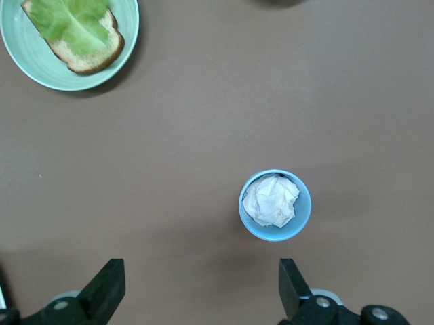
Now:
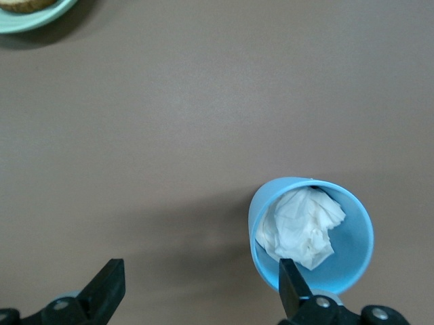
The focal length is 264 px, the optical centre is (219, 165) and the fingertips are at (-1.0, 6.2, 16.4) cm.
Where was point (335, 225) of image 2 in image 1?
[295, 199]
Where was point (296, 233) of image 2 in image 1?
[270, 205]
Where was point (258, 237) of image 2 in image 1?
[247, 210]
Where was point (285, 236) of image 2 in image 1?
[263, 207]
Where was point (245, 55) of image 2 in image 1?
[235, 90]
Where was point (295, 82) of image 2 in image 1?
[270, 106]
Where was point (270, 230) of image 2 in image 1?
[254, 204]
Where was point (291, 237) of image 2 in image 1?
[267, 207]
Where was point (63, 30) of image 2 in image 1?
[113, 82]
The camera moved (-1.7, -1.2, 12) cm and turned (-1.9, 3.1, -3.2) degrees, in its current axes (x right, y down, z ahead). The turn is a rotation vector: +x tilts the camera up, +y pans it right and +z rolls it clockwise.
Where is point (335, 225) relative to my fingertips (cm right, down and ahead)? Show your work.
Match in image 1: (295, 199)
Lens distortion: small
With the camera's turn undone = (295, 199) rotated by (1.9, -3.1, 3.2) degrees = (278, 193)
Disparity in x = 278 - 335 = -57 px
Pixels from centre = 278 - 219 = 59 px
Depth = (focal length × move right - pixels from centre × move ahead) / disparity = (264 × (-1.7) - 59 × 12) / (-57) = (-448.8 - 708) / (-57) = -1156.8 / (-57) = 20.3 cm
Right of the camera = (x - centre x) × depth / focal length = (335 - 219) × 20.3 / 264 = 8.9 cm
Down from the camera = (y - centre y) × depth / focal length = (225 - 165) × 20.3 / 264 = 4.6 cm
Offset = (right, down, depth) - fingertips = (8.9, 4.6, 20.3) - (-1.0, 6.2, 16.4) = (9.9, -1.6, 3.9) cm
Between the fingers? no
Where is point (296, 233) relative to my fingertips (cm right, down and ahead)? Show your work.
Match in image 1: (270, 205)
Lens distortion: small
With the camera's turn undone = (270, 205) rotated by (1.9, -3.1, 3.2) degrees = (253, 198)
Disparity in x = 253 - 296 = -43 px
Pixels from centre = 253 - 219 = 34 px
Depth = (focal length × move right - pixels from centre × move ahead) / disparity = (264 × (-1.7) - 34 × 12) / (-43) = (-448.8 - 408) / (-43) = -856.8 / (-43) = 19.9 cm
Right of the camera = (x - centre x) × depth / focal length = (296 - 219) × 19.9 / 264 = 5.8 cm
Down from the camera = (y - centre y) × depth / focal length = (233 - 165) × 19.9 / 264 = 5.1 cm
Offset = (right, down, depth) - fingertips = (5.8, 5.1, 19.9) - (-1.0, 6.2, 16.4) = (6.8, -1.1, 3.5) cm
Between the fingers? no
